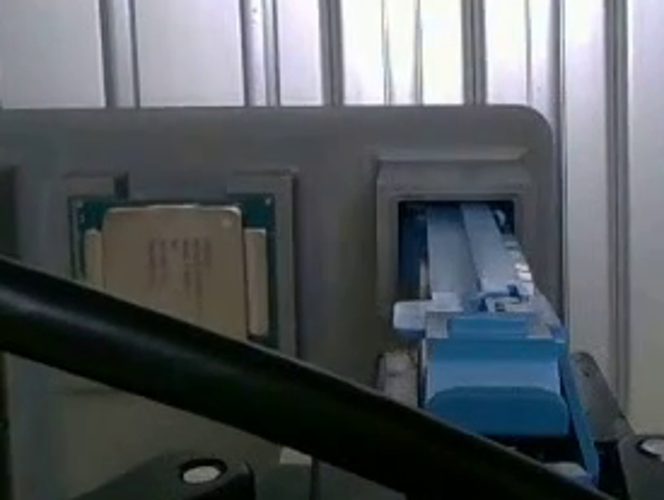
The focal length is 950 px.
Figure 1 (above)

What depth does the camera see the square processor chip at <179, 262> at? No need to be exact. 255 mm
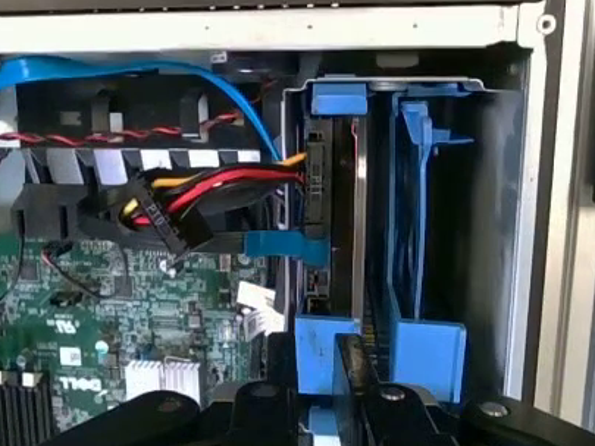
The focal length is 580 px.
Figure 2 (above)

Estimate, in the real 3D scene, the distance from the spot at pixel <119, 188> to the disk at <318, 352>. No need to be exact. 115 mm
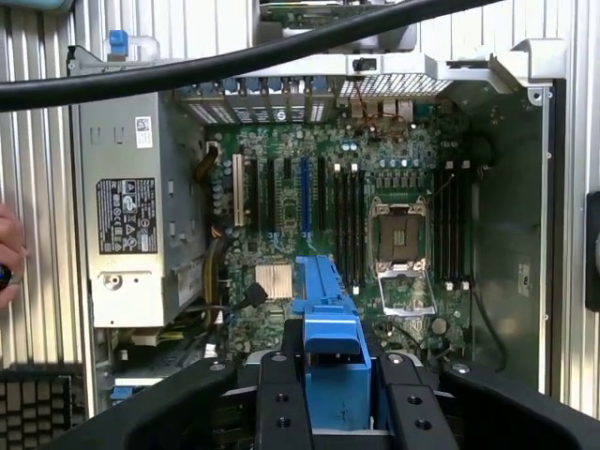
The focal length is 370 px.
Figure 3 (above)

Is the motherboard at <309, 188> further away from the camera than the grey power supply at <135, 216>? yep
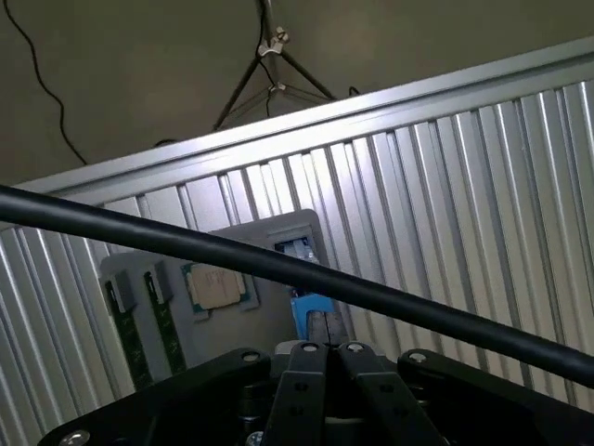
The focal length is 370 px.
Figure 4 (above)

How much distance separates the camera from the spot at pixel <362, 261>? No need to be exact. 346 mm
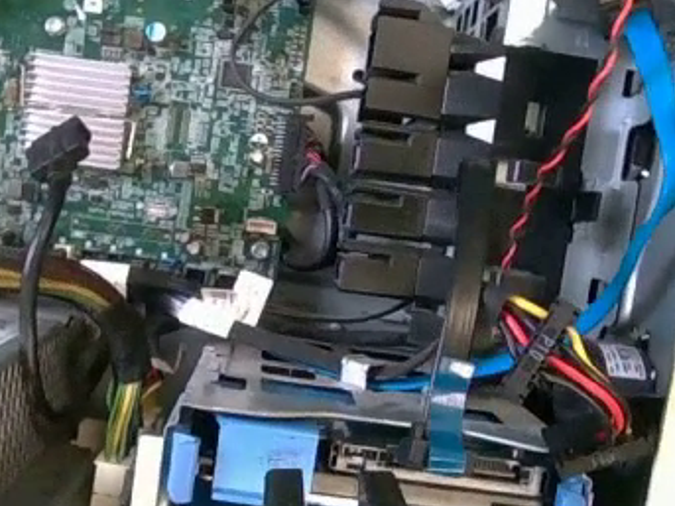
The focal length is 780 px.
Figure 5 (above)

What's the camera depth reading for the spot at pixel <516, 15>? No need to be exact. 264 mm
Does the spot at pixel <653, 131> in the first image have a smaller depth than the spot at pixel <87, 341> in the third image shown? yep
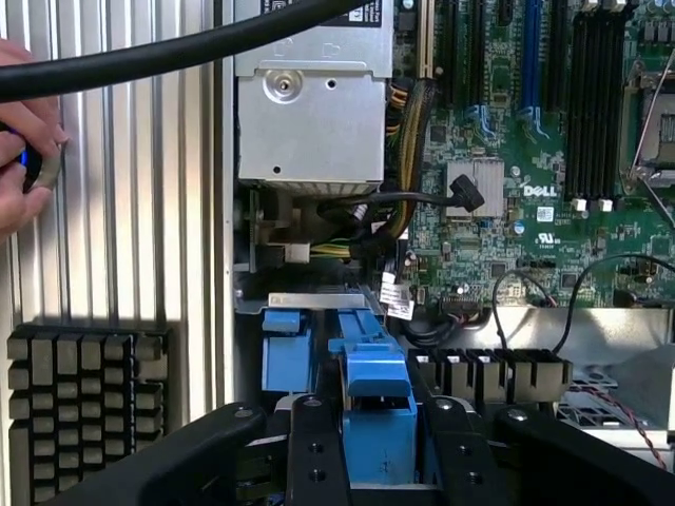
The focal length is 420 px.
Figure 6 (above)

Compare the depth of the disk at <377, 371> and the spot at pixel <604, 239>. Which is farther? the spot at pixel <604, 239>
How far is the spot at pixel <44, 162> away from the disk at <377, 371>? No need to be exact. 337 mm
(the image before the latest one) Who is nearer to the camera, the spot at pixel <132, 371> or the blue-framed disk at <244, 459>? the blue-framed disk at <244, 459>
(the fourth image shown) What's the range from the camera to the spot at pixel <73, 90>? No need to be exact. 1141 mm
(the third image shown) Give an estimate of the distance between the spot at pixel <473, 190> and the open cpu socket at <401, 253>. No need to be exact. 119 mm
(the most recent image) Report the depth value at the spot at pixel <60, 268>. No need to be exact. 351 mm
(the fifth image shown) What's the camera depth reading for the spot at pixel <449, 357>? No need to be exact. 175 mm
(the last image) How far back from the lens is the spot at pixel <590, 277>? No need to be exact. 336 mm
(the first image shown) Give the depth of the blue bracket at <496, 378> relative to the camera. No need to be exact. 117 mm
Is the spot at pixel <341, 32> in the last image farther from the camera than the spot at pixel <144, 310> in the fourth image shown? nope
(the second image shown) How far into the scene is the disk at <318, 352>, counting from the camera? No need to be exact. 192 mm
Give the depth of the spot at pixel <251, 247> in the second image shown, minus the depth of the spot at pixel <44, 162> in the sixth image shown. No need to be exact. -135 mm
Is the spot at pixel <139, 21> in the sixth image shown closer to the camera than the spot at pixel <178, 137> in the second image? nope
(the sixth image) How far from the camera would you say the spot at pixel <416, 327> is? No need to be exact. 340 mm
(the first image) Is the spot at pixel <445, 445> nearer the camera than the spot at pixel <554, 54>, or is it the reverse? the spot at pixel <445, 445>
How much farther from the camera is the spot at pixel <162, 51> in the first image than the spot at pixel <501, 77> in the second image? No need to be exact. 97 mm
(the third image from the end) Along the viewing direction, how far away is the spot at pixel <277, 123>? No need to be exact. 335 mm
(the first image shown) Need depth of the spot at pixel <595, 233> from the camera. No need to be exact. 268 mm
